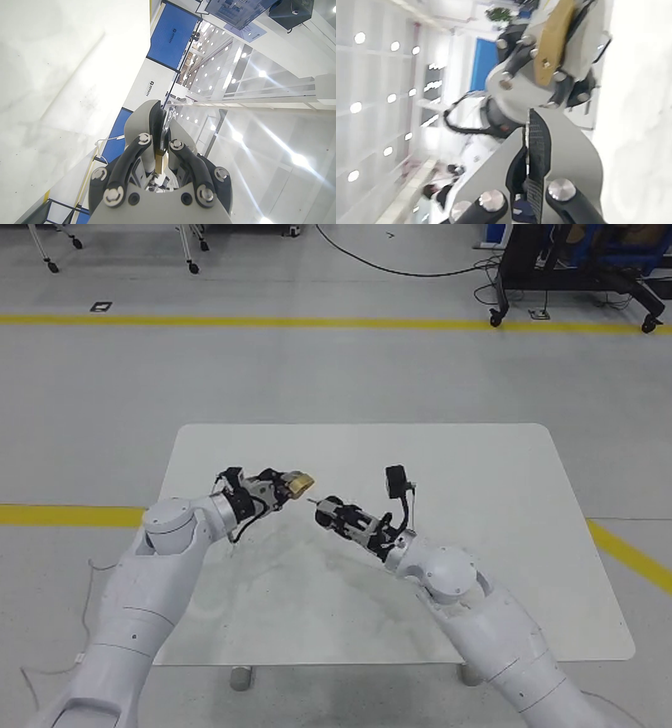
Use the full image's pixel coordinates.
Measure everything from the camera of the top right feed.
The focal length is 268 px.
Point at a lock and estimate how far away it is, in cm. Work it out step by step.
Pixel: (555, 34)
Endpoints: (540, 34), (566, 42)
Size in pixels = √((566 - 540)² + (42 - 34)²) = 27 px
Actual size ≈ 1.6 cm
Distance = focal length × actual size / size in pixels = 268 × 1.6 / 27 = 15.9 cm
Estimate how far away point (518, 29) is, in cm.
19.8
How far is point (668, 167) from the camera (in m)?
0.293
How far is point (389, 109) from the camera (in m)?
5.522
